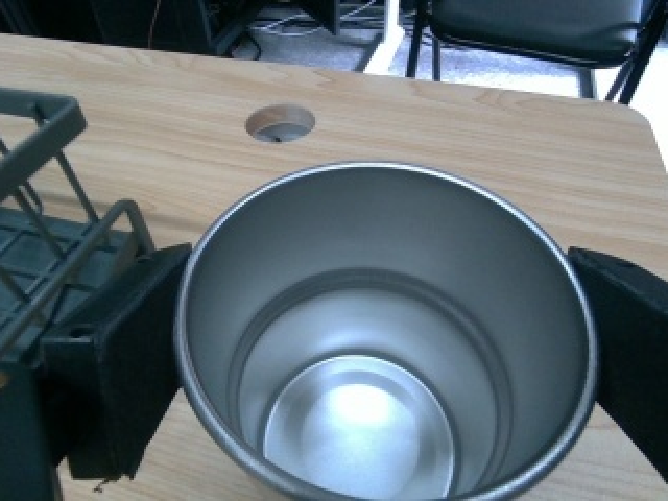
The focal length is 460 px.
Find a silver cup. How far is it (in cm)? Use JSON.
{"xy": [387, 343], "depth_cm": 12.9}
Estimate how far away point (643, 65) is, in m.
0.803
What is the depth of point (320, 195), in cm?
10.4
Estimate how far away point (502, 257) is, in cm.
10.0
